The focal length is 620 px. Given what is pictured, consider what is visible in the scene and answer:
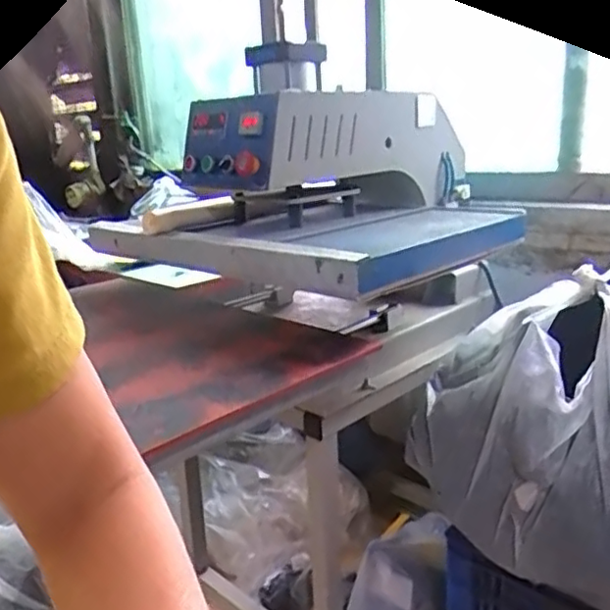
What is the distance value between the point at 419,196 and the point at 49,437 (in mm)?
1105

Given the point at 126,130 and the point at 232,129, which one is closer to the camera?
the point at 232,129

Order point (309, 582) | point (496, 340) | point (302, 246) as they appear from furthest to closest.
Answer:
point (309, 582)
point (496, 340)
point (302, 246)

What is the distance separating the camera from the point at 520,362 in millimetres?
927

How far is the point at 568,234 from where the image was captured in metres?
1.498

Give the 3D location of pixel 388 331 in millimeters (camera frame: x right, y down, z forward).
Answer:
(167, 54, 1233)

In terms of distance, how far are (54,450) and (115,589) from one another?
7.1cm

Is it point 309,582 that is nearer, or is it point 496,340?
point 496,340

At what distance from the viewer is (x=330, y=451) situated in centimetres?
107.0

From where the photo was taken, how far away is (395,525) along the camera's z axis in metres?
1.325

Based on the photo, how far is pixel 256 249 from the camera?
3.085 feet

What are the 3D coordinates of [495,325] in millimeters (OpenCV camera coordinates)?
(351, 37, 1136)

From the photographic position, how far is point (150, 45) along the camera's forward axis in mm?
2550

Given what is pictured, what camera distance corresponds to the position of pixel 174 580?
30.1 cm

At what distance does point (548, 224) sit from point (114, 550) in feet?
4.849

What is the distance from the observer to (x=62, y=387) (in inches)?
11.28

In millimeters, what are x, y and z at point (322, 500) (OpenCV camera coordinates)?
(31, 349, 1100)

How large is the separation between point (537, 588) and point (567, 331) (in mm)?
415

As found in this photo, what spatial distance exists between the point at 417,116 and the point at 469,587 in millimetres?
900

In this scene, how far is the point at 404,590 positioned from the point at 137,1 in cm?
243.6

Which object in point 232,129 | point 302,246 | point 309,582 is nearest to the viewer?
point 302,246

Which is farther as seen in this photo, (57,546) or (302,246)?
(302,246)

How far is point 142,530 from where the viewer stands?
30.7 centimetres
